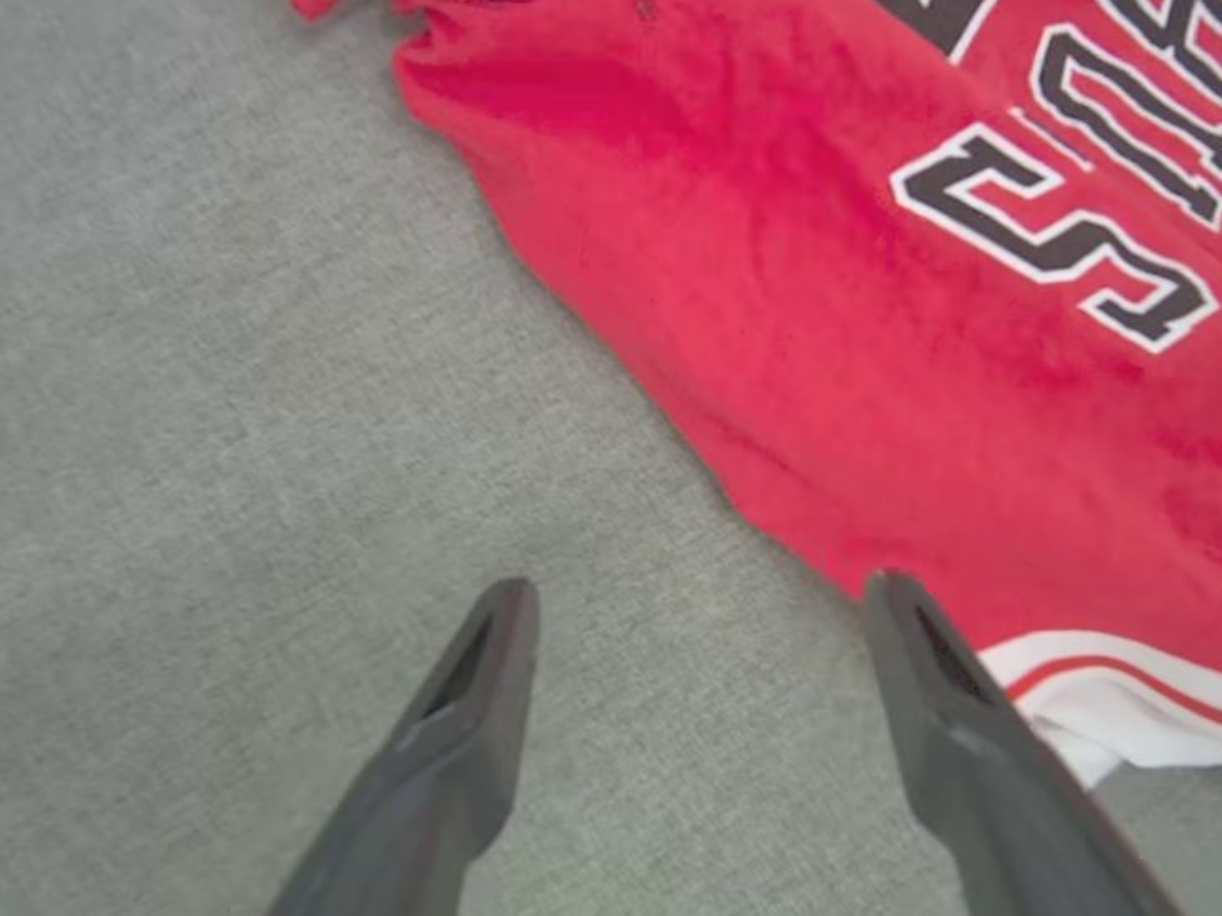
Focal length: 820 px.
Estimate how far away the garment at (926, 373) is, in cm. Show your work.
True size: about 13.0 cm
Endpoints: (768, 530), (1128, 174)
Size in the image = sqrt((1128 - 768)^2 + (530 - 174)^2) = 506 px
Depth = focal length * true size / size in the image = 820 * 13.0 / 506 = 21.1 cm
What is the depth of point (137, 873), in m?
0.183
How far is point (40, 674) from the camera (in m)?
0.180
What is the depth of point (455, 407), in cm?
20.2
